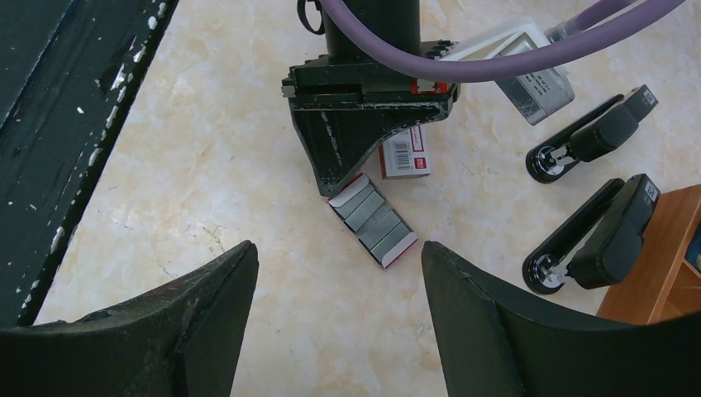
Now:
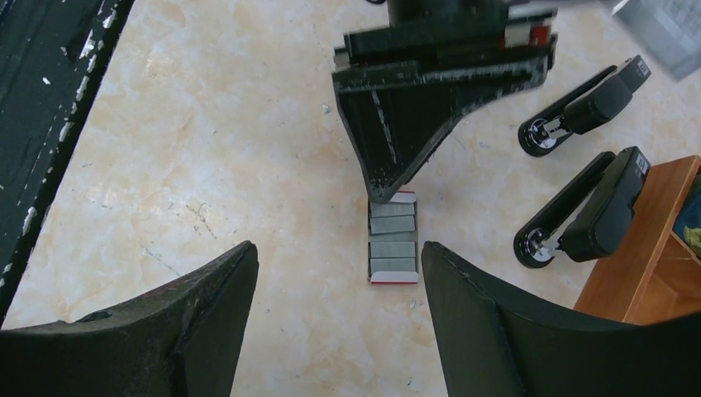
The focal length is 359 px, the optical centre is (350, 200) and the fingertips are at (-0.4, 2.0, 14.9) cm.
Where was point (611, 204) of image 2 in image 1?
[619, 231]
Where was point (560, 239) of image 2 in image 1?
[568, 265]
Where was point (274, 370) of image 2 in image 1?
[282, 391]
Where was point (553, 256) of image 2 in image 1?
[563, 283]
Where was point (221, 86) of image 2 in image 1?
[239, 114]
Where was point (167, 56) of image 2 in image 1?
[190, 87]
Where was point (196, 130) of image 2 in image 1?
[214, 155]
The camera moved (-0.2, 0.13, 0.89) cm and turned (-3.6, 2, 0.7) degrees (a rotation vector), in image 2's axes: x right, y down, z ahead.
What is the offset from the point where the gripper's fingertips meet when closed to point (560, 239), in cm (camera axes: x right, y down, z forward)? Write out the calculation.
Match in image 1: (568, 265)
Lens distortion: small, but the shift is too small to rely on once the turn is undone
Estimated depth ≈ 27.9 cm
Right of the camera = (x - centre x) × depth / focal length = (560 - 350) × 27.9 / 359 = 16.3 cm
Down from the camera = (y - centre y) × depth / focal length = (239 - 200) × 27.9 / 359 = 3.0 cm
From the fingertips = (right, down, depth) - fingertips = (16.3, 3.0, 27.9) - (-0.4, 2.0, 14.9) = (16.7, 1.0, 13.0) cm
Between the fingers? no
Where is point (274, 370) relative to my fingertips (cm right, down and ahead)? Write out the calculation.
Match in image 1: (282, 391)
Lens distortion: small
Without the rotation = (282, 391) rotated by (3.6, -2, -0.7) degrees = (273, 365)
Disparity in y = 365 - 370 = -5 px, too small to triangulate
Estimated depth ≈ 24.9 cm
Right of the camera = (x - centre x) × depth / focal length = (274 - 350) × 24.9 / 359 = -5.3 cm
Down from the camera = (y - centre y) × depth / focal length = (370 - 200) × 24.9 / 359 = 11.8 cm
From the fingertips = (right, down, depth) - fingertips = (-5.3, 11.8, 24.9) - (-0.4, 2.0, 14.9) = (-4.9, 9.8, 10.0) cm
Between the fingers? no
